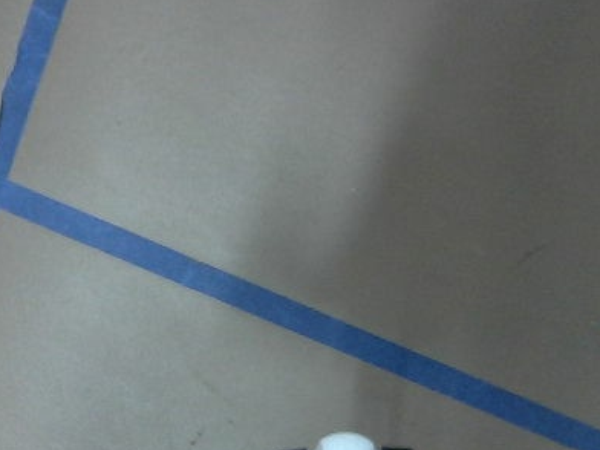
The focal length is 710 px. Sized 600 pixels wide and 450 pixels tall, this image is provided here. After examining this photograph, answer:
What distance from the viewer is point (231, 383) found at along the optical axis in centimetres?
25.3

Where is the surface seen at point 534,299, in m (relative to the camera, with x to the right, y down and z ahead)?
(0.081, 0.026, 0.244)

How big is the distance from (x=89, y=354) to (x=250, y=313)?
6.1cm

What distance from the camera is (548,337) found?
9.65 inches

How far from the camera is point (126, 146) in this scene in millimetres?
244

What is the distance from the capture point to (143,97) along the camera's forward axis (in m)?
0.24

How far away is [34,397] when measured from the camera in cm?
25.8

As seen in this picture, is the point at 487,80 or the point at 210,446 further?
the point at 210,446

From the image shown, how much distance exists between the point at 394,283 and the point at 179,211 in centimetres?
7.8

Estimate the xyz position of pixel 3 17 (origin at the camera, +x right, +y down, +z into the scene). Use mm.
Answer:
(-101, -70, 240)

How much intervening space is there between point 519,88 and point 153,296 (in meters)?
0.14

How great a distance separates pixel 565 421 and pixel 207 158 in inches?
6.12

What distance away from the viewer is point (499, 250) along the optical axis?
242mm

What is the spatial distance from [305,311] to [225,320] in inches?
1.13

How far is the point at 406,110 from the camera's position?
0.779 ft

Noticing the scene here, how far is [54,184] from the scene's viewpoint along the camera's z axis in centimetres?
24.8

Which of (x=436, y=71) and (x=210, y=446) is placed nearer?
(x=436, y=71)

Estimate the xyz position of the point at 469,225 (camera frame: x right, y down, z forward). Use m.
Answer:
(0.057, 0.000, 0.241)

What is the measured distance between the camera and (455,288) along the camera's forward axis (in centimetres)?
24.4

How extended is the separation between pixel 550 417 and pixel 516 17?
137 mm
